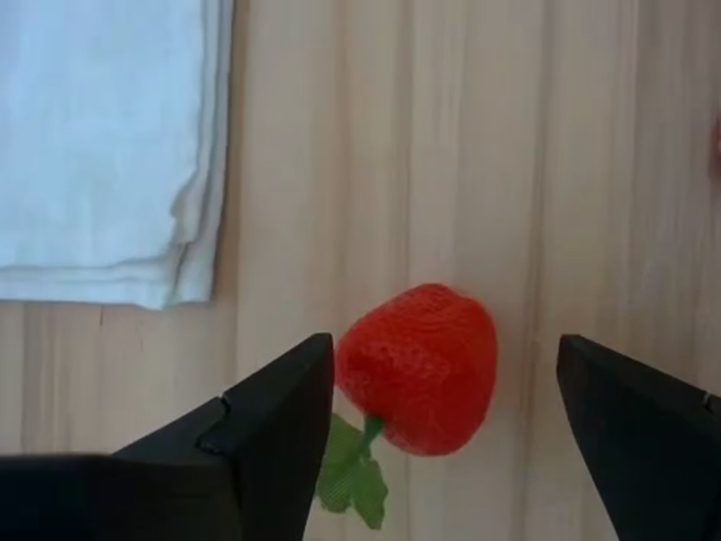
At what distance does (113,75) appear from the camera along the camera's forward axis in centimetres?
18.0

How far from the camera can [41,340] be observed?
0.20 m

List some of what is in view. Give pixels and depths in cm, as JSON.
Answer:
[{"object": "red strawberry", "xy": [422, 361], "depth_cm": 11.2}]

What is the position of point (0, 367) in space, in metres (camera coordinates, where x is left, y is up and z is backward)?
(0.145, -0.039, -0.209)

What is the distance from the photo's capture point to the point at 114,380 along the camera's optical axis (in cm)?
18.7

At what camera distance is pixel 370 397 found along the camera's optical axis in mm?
116

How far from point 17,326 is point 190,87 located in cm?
12.3

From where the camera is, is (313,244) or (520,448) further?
(313,244)

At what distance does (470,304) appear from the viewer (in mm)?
129

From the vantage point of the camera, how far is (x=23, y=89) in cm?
19.5

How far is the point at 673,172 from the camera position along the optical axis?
123 mm

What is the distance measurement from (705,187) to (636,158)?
0.74 inches

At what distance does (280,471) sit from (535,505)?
9.0 cm

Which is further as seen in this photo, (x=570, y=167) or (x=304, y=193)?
(x=304, y=193)

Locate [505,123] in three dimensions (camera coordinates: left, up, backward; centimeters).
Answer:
(-4.3, 4.3, -14.0)

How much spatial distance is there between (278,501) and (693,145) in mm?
131

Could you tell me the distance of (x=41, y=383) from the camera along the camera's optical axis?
0.656ft
